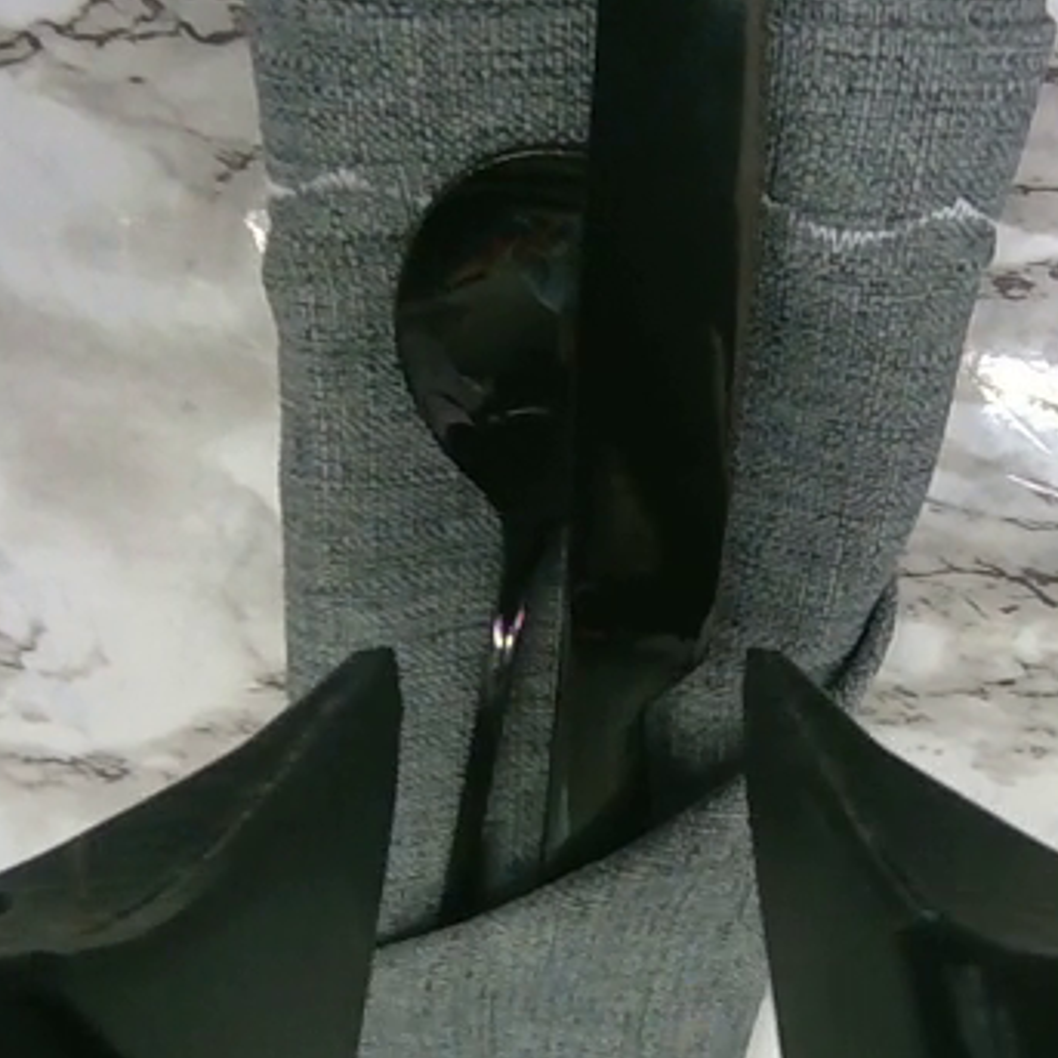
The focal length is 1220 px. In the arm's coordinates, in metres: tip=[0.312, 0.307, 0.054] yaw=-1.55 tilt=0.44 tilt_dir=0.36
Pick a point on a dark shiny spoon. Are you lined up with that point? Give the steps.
Dark shiny spoon: pixel (491, 260)
Spot straight below the gripper: (573, 670)
Error right in the picture ≈ -0.007 m
Error up in the picture ≈ 0.052 m
Picture right, in the arm's axes = (cos(yaw), sin(yaw)) = (cos(-1.55), sin(-1.55)) = (0.021, -1.000)
Picture up, in the arm's axes = (-sin(yaw), cos(yaw)) = (1.000, 0.021)
Move = error right * picture right + error up * picture up = -0.007 * (0.021, -1.000) + 0.052 * (1.000, 0.021) = (0.052, 0.008) m
Goal = tip + move = (0.312, 0.307) + (0.052, 0.008) = (0.364, 0.315) m
Length of the move = sqrt(0.052^2 + 0.008^2) = 0.053 m
Lined up (within 0.02 m)? 0.053 >= 0.02, so no
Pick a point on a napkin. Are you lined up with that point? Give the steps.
Napkin: pixel (553, 1037)
Spot straight below the gripper: (573, 670)
Error right in the picture ≈ -0.008 m
Error up in the picture ≈ -0.081 m
Picture right, in the arm's axes = (cos(yaw), sin(yaw)) = (cos(-1.55), sin(-1.55)) = (0.021, -1.000)
Picture up, in the arm's axes = (-sin(yaw), cos(yaw)) = (1.000, 0.021)
Move = error right * picture right + error up * picture up = -0.008 * (0.021, -1.000) + (-0.081) * (1.000, 0.021) = (-0.081, 0.006) m
Goal = tip + move = (0.312, 0.307) + (-0.081, 0.006) = (0.231, 0.313) m
Length of the move = sqrt((-0.081)^2 + 0.006^2) = 0.081 m
Lined up (within 0.02 m)? 0.081 >= 0.02, so no
